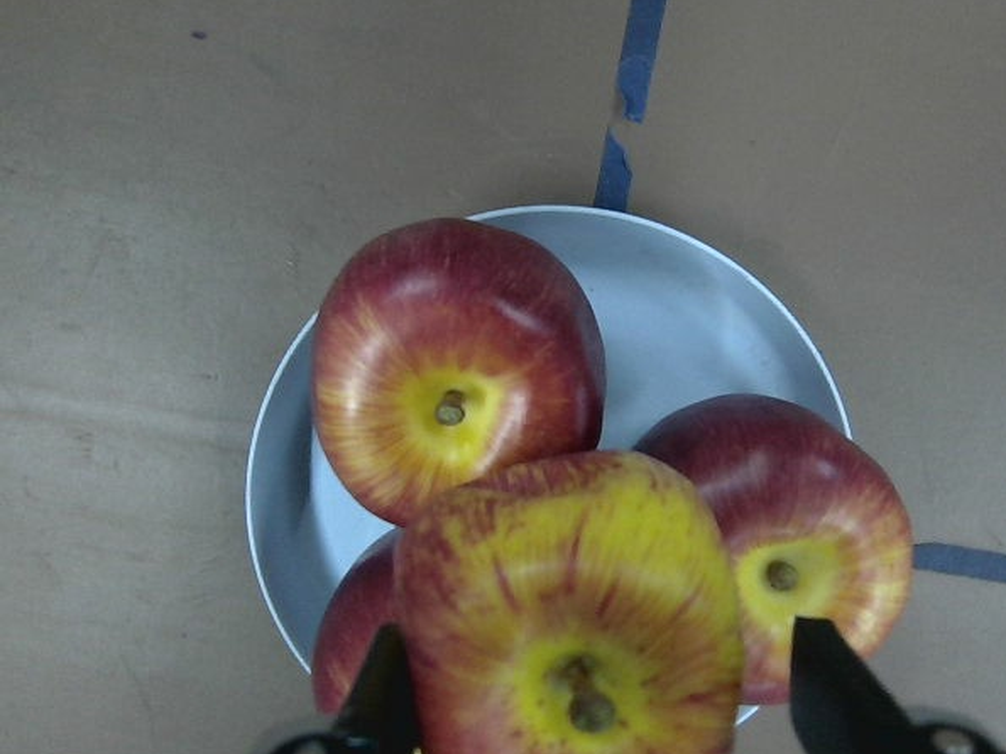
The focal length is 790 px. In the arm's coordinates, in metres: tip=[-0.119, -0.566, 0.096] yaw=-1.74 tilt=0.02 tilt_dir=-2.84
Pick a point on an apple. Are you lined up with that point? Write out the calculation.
Apple: pixel (575, 617)
Going straight down, the gripper lands at: (602, 653)
Error right in the image ≈ -0.006 m
Error up in the image ≈ 0.021 m
Image right, in the arm's axes = (cos(yaw), sin(yaw)) = (cos(-1.74), sin(-1.74)) = (-0.168, -0.986)
Image up, in the arm's axes = (-sin(yaw), cos(yaw)) = (0.986, -0.168)
Move = error right × image right + error up × image up = -0.006 × (-0.168, -0.986) + 0.021 × (0.986, -0.168) = (0.022, 0.002) m
Goal = tip + move = (-0.119, -0.566) + (0.022, 0.002) = (-0.097, -0.564) m
Length of the move = √(0.022² + 0.002²) = 0.022 m
Lined up (within 0.02 m)? 0.022 ≥ 0.02, so no
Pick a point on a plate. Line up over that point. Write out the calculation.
Plate: pixel (710, 327)
Going straight down, the gripper lands at: (602, 653)
Error right in the image ≈ 0.041 m
Error up in the image ≈ 0.060 m
Image right, in the arm's axes = (cos(yaw), sin(yaw)) = (cos(-1.74), sin(-1.74)) = (-0.168, -0.986)
Image up, in the arm's axes = (-sin(yaw), cos(yaw)) = (0.986, -0.168)
Move = error right × image right + error up × image up = 0.041 × (-0.168, -0.986) + 0.060 × (0.986, -0.168) = (0.052, -0.051) m
Goal = tip + move = (-0.119, -0.566) + (0.052, -0.051) = (-0.067, -0.617) m
Length of the move = √(0.052² + (-0.051)²) = 0.073 m
Lined up to begin with (within 0.02 m)? 0.073 ≥ 0.02, so no
